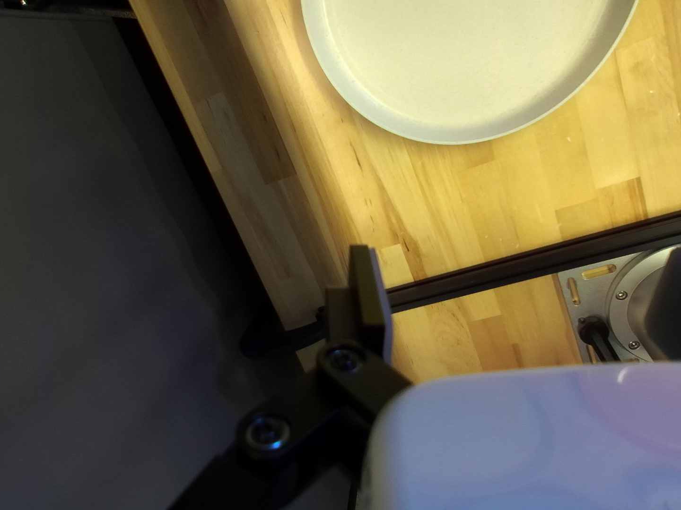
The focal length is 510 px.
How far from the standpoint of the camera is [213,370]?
537 mm

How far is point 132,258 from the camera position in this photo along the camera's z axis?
48.7cm

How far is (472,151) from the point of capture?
18.03 inches

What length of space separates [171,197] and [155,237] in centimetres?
6.0

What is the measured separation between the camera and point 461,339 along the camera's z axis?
1.744ft

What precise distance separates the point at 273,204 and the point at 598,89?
0.979ft

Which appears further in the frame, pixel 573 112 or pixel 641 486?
pixel 573 112

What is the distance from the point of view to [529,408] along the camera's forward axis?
74 mm

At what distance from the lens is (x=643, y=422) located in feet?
0.238

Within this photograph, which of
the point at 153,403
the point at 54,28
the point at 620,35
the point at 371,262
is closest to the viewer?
the point at 371,262

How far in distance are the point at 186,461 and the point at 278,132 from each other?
317mm

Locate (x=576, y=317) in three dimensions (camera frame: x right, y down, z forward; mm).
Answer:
(226, 61, 501)

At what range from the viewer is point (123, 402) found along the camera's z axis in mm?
412

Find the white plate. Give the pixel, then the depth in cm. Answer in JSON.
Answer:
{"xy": [461, 67], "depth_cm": 43.2}

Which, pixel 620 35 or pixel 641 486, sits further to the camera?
pixel 620 35

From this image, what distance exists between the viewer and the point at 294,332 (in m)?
0.553

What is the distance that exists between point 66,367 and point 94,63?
0.349 m

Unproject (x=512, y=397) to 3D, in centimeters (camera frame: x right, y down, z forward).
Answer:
(2.5, 2.1, 7.6)
